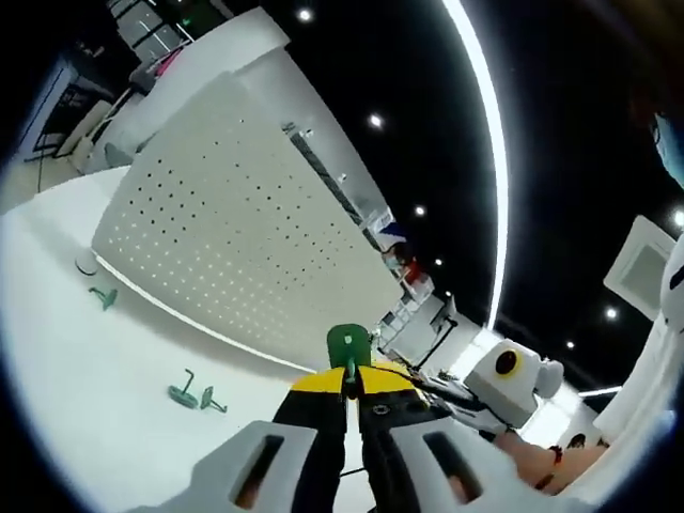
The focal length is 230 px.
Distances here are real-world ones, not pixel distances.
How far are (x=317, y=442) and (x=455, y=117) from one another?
2.611m

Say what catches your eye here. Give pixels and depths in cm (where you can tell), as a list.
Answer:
- green hook [347,344]: 12.2 cm
- white table [75,406]
- white perforated mounting plate [230,241]: 34.0 cm

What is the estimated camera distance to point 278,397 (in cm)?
38.4

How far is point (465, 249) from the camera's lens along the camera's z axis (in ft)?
12.178

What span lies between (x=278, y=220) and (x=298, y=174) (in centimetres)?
8.7

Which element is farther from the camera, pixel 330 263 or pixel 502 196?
pixel 502 196

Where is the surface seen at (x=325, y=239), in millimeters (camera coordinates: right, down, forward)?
(-44, -44, 447)

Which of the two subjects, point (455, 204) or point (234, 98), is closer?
point (234, 98)

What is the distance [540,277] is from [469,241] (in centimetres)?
140.5

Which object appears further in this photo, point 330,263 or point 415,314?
point 415,314

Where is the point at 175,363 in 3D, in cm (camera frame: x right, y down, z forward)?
(-25.5, 15.1, 23.8)

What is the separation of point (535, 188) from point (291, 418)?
2.734 metres

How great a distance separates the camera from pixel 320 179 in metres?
0.383

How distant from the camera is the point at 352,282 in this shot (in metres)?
0.540

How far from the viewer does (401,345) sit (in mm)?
5114

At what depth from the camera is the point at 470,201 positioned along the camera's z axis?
2724 mm

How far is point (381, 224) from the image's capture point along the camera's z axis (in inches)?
129.24

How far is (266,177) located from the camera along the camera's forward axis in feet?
1.085
